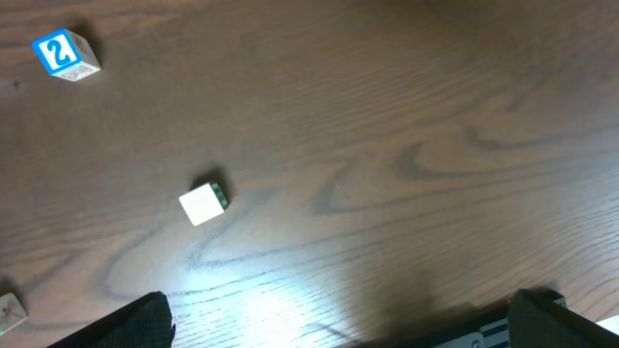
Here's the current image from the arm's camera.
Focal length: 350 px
> If the blue-faced cube @ <63, 48> were nudged toward the picture's centre line, which way would it travel, left or right?
right
> Which side edge of the image does the blue-faced cube @ <63, 48> fail to be nearer to than the block @ <203, 202>, left or right?
right
> If the wrist camera were remounted upside down, on which side of the gripper would the block @ <203, 202> show up in its photos, right or left?
right
